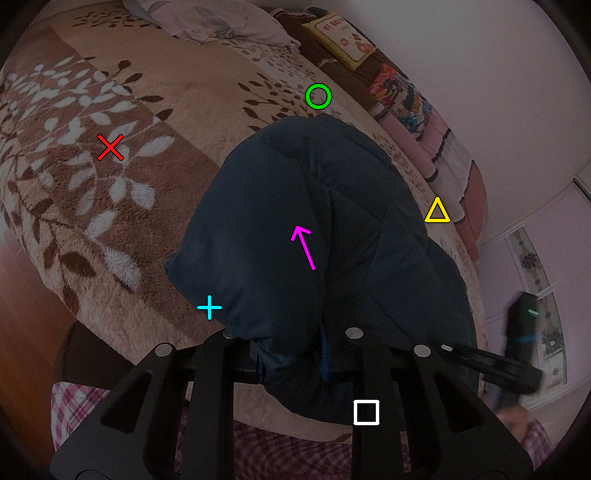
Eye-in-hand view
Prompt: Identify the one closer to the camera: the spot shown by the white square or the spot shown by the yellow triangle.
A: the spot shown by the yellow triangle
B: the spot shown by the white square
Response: B

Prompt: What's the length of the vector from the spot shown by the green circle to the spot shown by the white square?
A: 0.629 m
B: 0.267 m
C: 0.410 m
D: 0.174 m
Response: A

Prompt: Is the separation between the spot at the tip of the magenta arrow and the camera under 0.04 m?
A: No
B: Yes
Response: A

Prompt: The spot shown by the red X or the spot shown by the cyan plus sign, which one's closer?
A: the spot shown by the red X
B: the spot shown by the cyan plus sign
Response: B

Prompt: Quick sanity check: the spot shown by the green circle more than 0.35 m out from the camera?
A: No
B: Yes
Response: B

